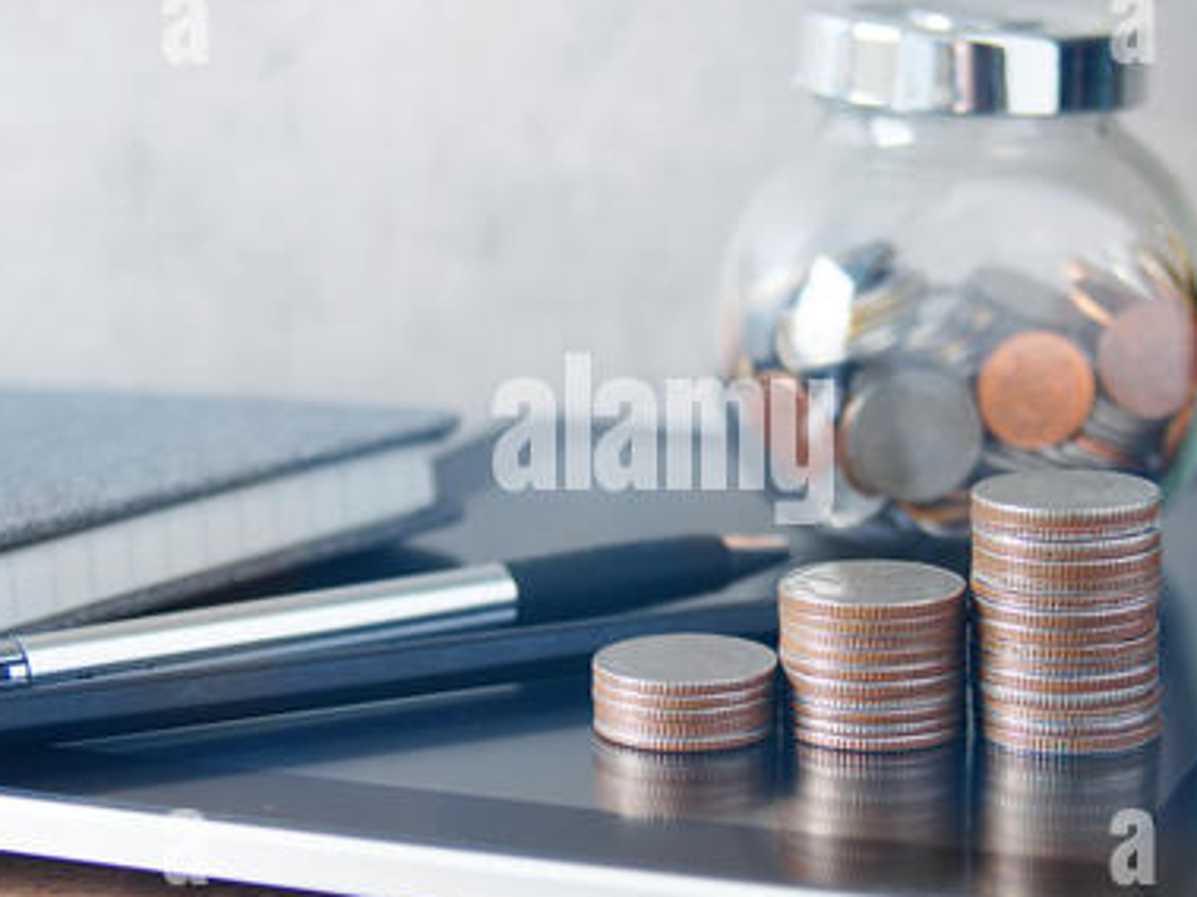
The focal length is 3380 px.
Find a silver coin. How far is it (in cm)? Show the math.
Pixel: (686, 664)
Opposite edges: (592, 664), (775, 664)
Size in the image = 775 - 592 = 183 px
Physical size ≈ 2.6 cm
Distance = focal length × physical size / size in the image = 3380 × 2.6 / 183 = 48.0 cm
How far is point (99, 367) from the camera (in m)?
0.734
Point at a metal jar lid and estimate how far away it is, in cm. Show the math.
Pixel: (961, 61)
Opposite edges: (803, 52), (1141, 77)
Size in the image = √((1141 - 803)² + (77 - 52)²) = 339 px
Physical size ≈ 5.4 cm
Distance = focal length × physical size / size in the image = 3380 × 5.4 / 339 = 53.8 cm
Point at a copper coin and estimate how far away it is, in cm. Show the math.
Pixel: (1034, 390)
Opposite edges: (993, 431), (1075, 345)
Size in the image = √((1075 - 993)² + (431 - 345)²) = 119 px
Physical size ≈ 1.9 cm
Distance = focal length × physical size / size in the image = 3380 × 1.9 / 119 = 54.0 cm
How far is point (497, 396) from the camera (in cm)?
70.8
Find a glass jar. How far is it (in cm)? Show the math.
Pixel: (977, 270)
Opposite edges: (870, 4), (1059, 465)
Size in the image = √((1059 - 870)² + (465 - 4)²) = 498 px
Physical size ≈ 8.2 cm
Distance = focal length × physical size / size in the image = 3380 × 8.2 / 498 = 55.7 cm
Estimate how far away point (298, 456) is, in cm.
55.3
